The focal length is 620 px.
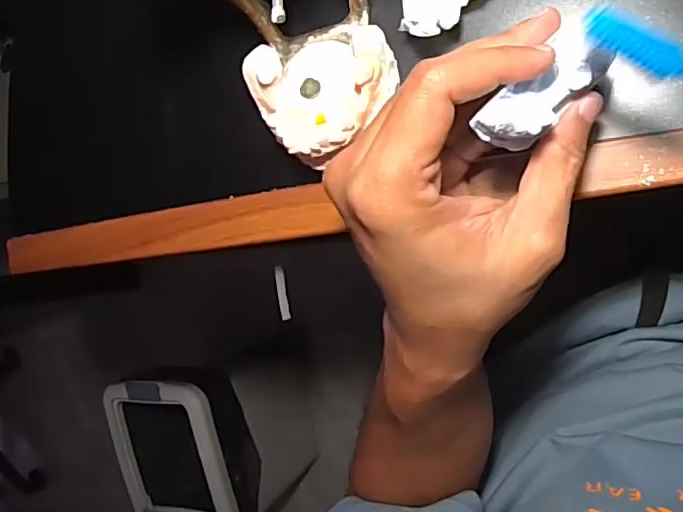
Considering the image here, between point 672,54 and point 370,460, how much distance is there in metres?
0.287

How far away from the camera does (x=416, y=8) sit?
0.254 m

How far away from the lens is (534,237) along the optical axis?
8.46 inches

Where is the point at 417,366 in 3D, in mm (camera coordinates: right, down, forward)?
(31, 48, 264)

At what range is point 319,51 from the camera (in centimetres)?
28.6

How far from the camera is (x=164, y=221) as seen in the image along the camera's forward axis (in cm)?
33.6

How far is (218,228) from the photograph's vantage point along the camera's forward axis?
0.322 meters

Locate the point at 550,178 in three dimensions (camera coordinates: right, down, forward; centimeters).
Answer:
(7.7, -2.9, 21.5)

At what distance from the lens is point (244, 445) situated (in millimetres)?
947

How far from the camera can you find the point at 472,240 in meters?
0.215

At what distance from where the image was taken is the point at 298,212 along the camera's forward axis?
0.301 metres

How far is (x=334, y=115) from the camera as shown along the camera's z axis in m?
0.281

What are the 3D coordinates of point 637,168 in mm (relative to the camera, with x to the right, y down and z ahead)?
(126, -37, 238)
